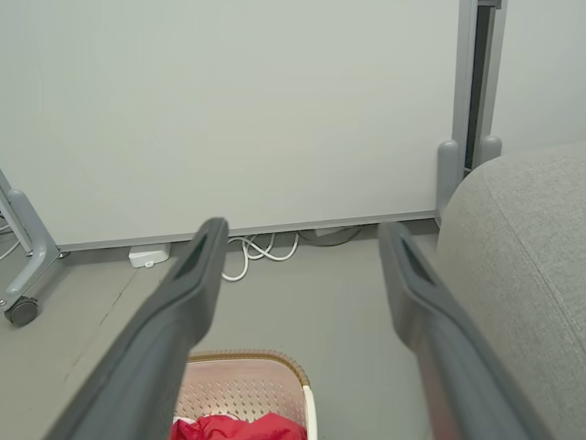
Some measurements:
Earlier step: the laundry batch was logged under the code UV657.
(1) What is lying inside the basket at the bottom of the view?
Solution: A red piece of fabric is inside the basket.
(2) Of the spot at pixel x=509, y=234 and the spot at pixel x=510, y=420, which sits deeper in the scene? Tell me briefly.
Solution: The spot at pixel x=509, y=234.
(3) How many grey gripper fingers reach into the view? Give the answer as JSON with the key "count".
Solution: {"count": 2}
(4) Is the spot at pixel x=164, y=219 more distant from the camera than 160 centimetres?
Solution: No
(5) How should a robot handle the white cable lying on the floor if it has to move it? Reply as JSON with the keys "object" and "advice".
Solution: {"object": "white cable", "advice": "Grip it lightly and lift it slowly without yanking, in case it is plugged in or snagged."}
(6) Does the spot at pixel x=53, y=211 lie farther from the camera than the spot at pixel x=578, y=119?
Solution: Yes
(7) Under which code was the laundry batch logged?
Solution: The laundry batch was logged under the code UV657.
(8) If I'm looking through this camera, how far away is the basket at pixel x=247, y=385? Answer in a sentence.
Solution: I'd say 51.6 centimetres.
